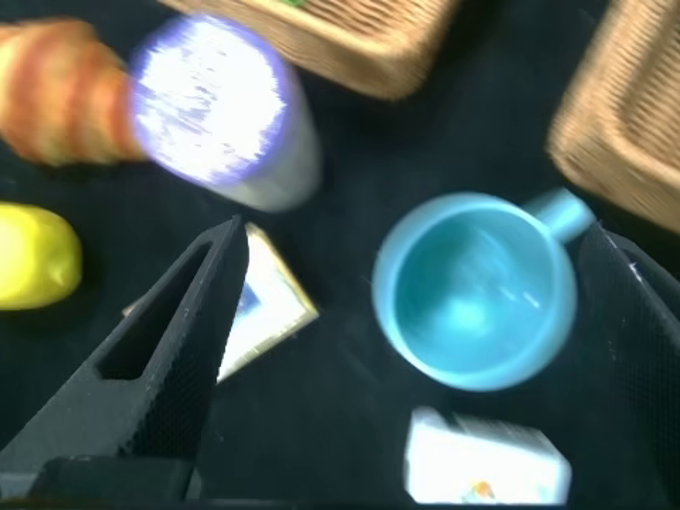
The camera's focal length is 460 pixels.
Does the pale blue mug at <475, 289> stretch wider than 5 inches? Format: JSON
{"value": false}
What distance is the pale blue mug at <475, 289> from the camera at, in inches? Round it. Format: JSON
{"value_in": 9}
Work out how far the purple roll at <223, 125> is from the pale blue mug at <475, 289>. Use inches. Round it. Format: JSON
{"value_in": 5}
